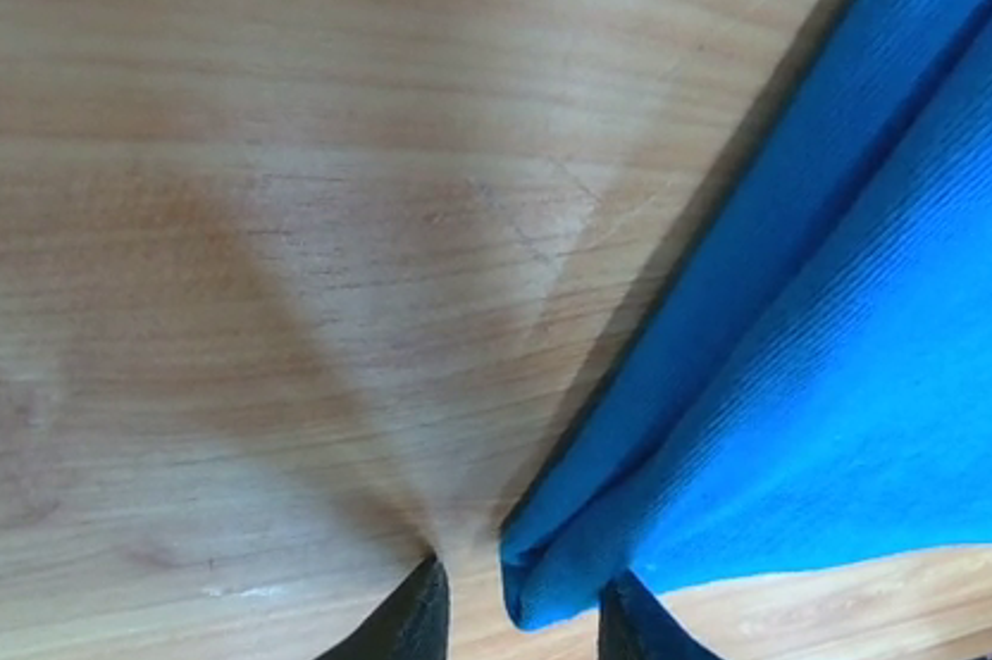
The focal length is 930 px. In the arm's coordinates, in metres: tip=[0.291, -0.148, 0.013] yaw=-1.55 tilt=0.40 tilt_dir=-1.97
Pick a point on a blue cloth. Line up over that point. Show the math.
Blue cloth: at (969, 315)
Spot straight below the gripper: (519, 582)
Offset right in the image ≈ 0.055 m
Offset up in the image ≈ 0.051 m
Image right, in the arm's axes = (cos(yaw), sin(yaw)) = (cos(-1.55), sin(-1.55)) = (0.021, -1.000)
Image up, in the arm's axes = (-sin(yaw), cos(yaw)) = (1.000, 0.021)
Move = offset right × image right + offset up × image up = 0.055 × (0.021, -1.000) + 0.051 × (1.000, 0.021) = (0.052, -0.054) m
New position = tip + move = (0.291, -0.148) + (0.052, -0.054) = (0.343, -0.202) m
Length of the move = √(0.052² + (-0.054)²) = 0.075 m
Lined up before the move (within 0.02 m)? 0.075 ≥ 0.02, so no
